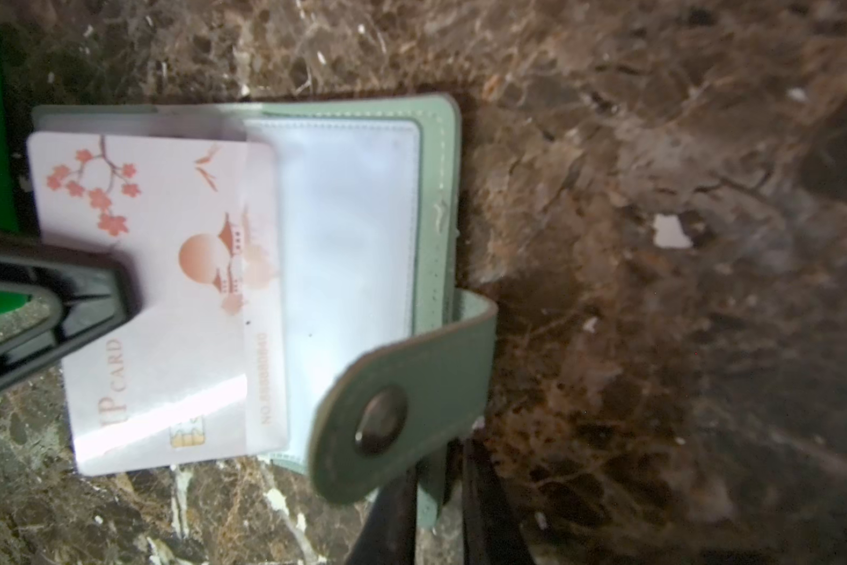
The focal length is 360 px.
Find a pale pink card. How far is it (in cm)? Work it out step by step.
Pixel: (174, 389)
Edge pixels: (149, 137), (192, 460)
Apparent size = √((192 - 149)² + (460 - 137)²) = 326 px
Real size ≈ 9.7 cm
Depth = focal length · real size / apparent size = 360 · 9.7 / 326 = 10.7 cm
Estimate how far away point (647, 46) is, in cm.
7.1
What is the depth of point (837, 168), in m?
0.06
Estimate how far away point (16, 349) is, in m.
0.09
